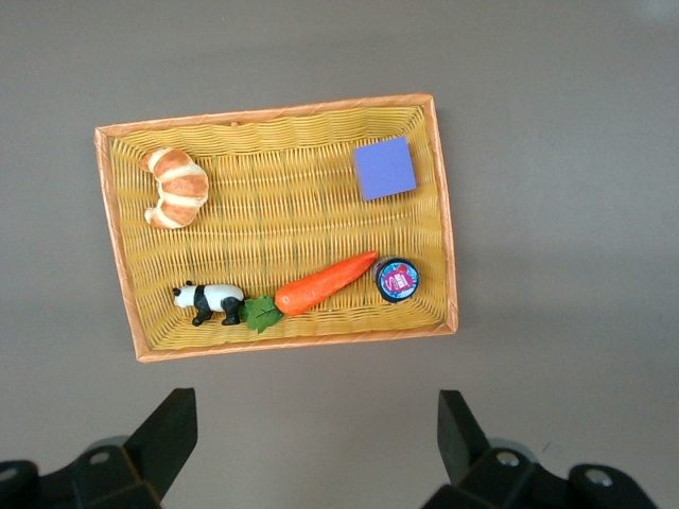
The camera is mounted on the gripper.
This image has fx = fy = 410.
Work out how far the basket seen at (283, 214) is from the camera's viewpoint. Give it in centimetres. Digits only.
53.8
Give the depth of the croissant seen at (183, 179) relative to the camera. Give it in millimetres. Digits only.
486
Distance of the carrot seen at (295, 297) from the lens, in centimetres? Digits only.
51.2
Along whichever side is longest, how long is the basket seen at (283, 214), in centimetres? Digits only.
39.8
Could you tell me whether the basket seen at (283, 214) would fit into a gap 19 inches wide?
yes
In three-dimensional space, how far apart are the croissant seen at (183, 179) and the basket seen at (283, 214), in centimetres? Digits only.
12.9
